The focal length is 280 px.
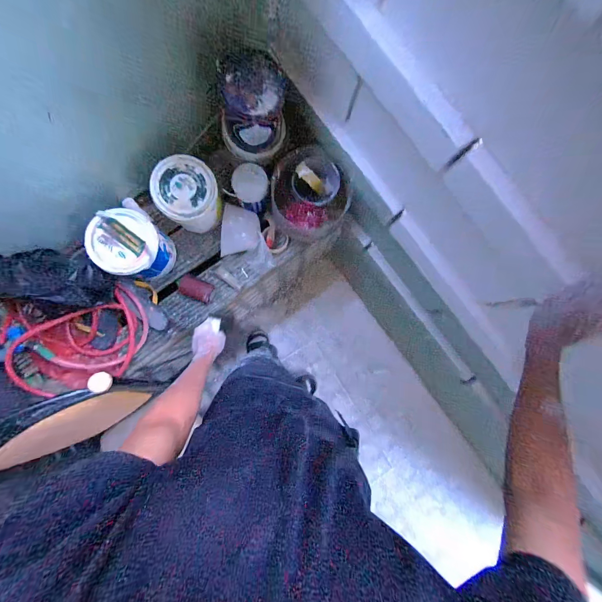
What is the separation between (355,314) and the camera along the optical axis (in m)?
1.443

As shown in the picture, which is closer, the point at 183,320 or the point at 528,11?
the point at 528,11

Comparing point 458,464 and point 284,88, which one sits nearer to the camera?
point 284,88

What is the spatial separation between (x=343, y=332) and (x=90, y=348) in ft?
3.447

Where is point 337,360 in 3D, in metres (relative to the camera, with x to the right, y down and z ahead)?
(0.188, 0.304, 1.452)

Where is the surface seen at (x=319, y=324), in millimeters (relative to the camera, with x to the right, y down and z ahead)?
(95, 121, 1465)

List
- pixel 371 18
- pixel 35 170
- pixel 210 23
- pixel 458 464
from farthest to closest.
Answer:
1. pixel 458 464
2. pixel 35 170
3. pixel 210 23
4. pixel 371 18

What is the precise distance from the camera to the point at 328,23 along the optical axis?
0.599 meters

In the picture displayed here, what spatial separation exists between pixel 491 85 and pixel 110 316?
108.6 cm

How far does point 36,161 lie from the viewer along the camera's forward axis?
72.0 centimetres

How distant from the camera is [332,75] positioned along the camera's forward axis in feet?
2.182

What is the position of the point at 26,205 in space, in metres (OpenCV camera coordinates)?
(-0.746, -0.259, 0.765)

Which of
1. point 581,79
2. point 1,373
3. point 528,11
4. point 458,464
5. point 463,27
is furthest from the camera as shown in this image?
point 458,464

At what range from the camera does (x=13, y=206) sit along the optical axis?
74.8cm

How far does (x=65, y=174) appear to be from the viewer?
2.552 feet

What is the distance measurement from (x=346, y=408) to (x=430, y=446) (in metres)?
0.456

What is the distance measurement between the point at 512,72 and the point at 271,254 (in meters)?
0.714

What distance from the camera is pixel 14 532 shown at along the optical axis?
1.848 feet

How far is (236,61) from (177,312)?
714 millimetres

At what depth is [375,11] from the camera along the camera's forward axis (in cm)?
49.5

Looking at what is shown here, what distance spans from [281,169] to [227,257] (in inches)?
13.29

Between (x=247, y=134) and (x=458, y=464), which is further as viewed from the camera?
(x=458, y=464)

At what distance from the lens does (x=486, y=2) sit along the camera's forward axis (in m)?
0.378
